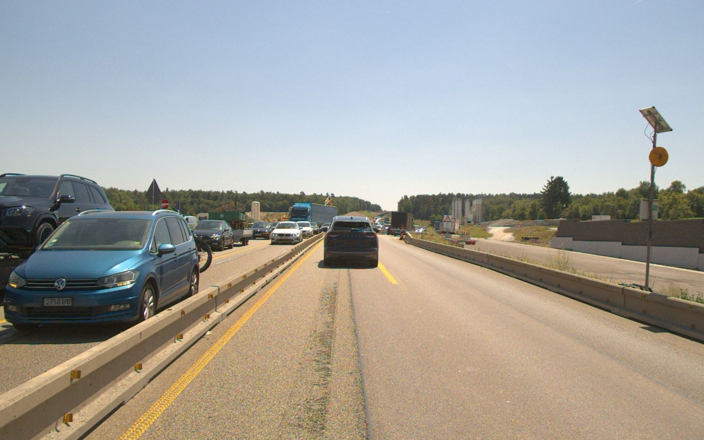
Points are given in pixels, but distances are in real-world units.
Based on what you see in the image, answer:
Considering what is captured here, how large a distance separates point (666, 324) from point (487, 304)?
3.17 meters

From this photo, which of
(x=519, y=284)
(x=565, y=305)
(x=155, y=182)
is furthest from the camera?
(x=155, y=182)

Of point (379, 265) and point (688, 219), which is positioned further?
point (688, 219)

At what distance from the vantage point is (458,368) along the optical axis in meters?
6.56

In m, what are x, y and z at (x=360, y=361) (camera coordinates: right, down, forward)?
(0.09, 1.46, 6.89)

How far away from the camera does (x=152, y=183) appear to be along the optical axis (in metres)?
38.9

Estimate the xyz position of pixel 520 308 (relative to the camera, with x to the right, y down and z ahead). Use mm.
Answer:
(3104, 1551, 11678)

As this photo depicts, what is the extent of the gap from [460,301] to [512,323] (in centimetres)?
267

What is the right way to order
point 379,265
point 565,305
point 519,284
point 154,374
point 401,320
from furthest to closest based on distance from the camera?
point 379,265 → point 519,284 → point 565,305 → point 401,320 → point 154,374

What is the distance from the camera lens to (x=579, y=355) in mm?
7467

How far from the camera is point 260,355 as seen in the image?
7142 mm

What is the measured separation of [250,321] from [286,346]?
2.07 m

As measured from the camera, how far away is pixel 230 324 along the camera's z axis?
371 inches

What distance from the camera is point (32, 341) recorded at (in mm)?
8208

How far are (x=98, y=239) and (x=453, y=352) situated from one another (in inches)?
255

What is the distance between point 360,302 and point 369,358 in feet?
15.6

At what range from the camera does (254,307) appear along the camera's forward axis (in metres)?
11.1

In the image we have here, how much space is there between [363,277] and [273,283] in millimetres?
2765

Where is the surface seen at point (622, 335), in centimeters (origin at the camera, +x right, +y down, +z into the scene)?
(395, 160, 923)

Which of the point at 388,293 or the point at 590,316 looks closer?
the point at 590,316

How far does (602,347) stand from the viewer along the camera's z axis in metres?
8.15

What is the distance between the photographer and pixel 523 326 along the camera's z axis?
9.53 m

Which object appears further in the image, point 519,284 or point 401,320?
point 519,284
